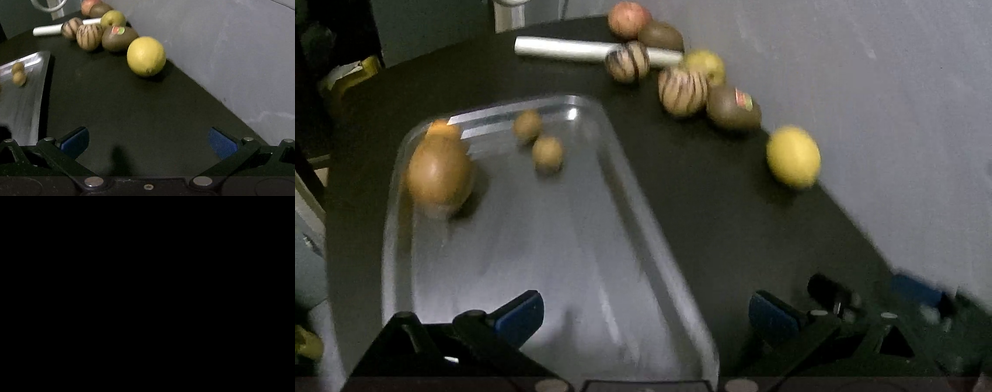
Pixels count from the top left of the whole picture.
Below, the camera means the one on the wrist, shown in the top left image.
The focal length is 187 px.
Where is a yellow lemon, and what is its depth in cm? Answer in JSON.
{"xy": [146, 56], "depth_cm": 24.8}
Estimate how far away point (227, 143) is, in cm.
10.2
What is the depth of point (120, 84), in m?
0.271
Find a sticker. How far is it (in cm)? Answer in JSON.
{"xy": [118, 31], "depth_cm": 30.4}
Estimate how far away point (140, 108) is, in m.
0.234
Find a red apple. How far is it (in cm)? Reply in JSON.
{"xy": [90, 4], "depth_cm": 45.4}
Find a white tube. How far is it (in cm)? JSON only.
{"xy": [47, 29], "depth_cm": 41.6}
